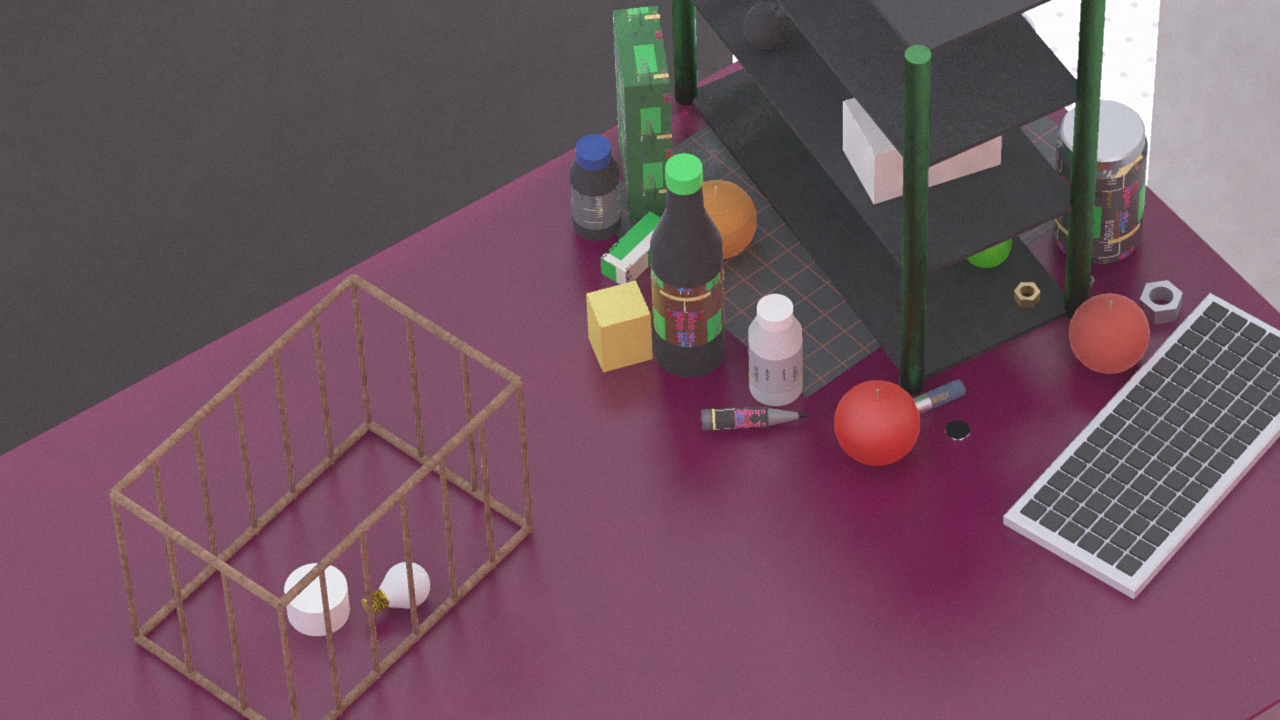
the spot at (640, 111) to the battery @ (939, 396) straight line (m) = 0.35
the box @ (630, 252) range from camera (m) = 4.45
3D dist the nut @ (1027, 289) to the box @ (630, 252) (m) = 0.34
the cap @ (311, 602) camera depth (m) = 4.20
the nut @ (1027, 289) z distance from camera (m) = 4.42
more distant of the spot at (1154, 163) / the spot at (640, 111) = spot at (1154, 163)
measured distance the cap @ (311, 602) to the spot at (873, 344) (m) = 0.55
